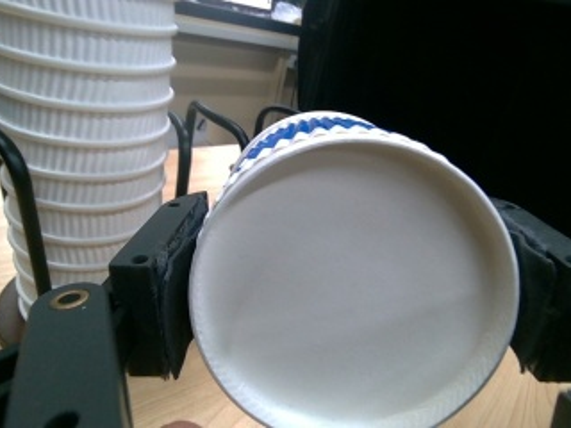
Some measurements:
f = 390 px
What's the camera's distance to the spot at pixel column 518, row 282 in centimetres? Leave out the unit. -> 7.6
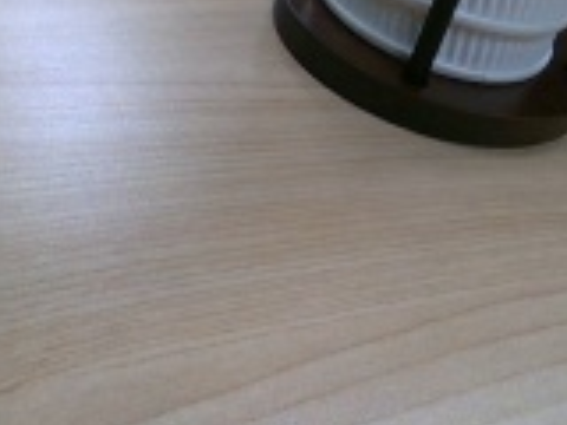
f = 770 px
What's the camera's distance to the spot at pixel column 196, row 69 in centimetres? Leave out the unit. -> 22.1
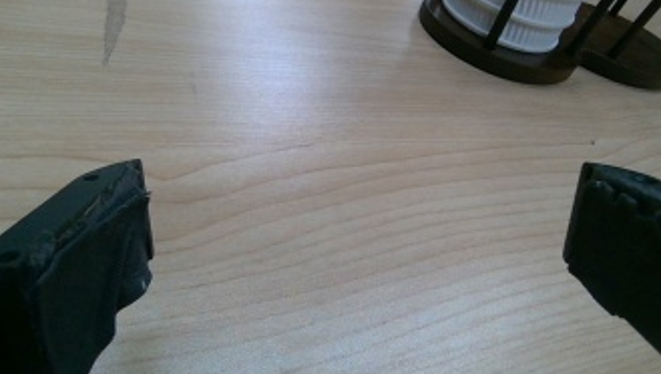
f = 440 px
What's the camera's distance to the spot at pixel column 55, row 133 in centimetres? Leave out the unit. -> 14.6
